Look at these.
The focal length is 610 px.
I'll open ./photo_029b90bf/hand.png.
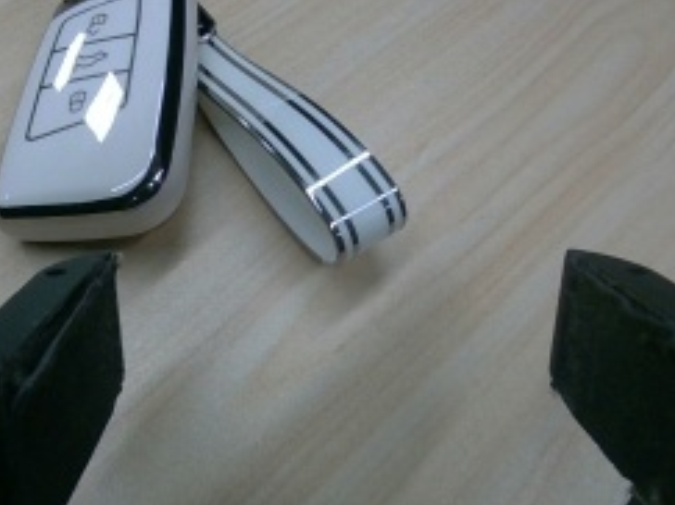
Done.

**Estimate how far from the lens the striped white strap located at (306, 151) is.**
12.3 cm, roughly.

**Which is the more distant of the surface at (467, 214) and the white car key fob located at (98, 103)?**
The surface at (467, 214) is farther.

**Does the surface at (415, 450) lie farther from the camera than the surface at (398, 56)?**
Nope.

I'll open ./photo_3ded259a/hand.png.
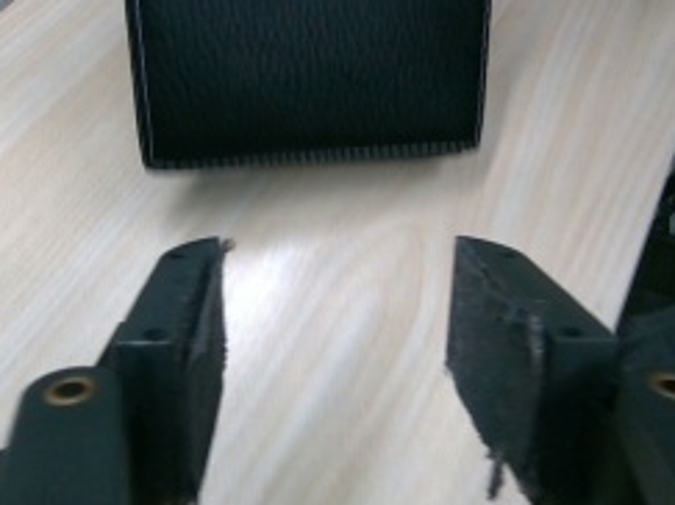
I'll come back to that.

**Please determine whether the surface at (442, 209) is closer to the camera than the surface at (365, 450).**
Nope.

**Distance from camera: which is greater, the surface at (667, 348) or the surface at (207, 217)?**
The surface at (667, 348) is the farther one.

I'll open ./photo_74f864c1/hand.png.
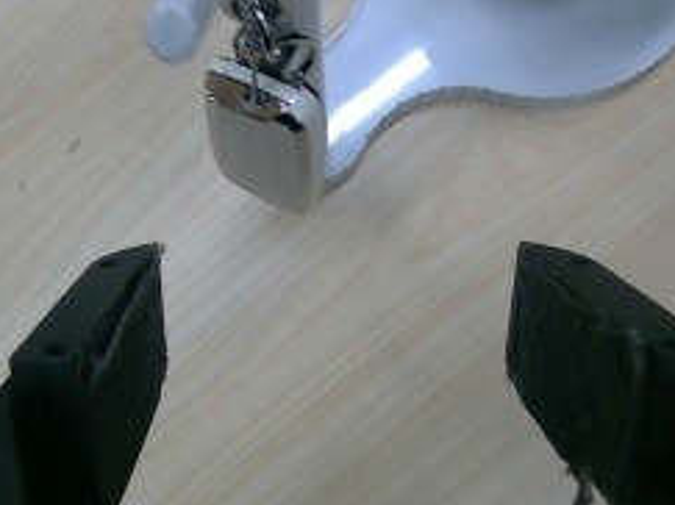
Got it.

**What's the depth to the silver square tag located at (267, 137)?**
The camera is 18.3 cm from the silver square tag located at (267, 137).

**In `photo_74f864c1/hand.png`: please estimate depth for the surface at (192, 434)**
Around 28.3 cm.

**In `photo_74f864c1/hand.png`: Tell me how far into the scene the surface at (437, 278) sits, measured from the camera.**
Approximately 28.9 cm.

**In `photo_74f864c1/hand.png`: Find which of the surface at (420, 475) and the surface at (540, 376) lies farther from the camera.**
Probably the surface at (420, 475).

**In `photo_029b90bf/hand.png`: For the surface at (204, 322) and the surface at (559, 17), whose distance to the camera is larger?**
The surface at (559, 17) is deeper.

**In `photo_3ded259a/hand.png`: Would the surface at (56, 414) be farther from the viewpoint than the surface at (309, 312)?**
Nope.

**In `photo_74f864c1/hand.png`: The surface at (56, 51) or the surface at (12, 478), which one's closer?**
The surface at (12, 478) is closer.

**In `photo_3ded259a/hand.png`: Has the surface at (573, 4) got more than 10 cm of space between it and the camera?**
Yep.

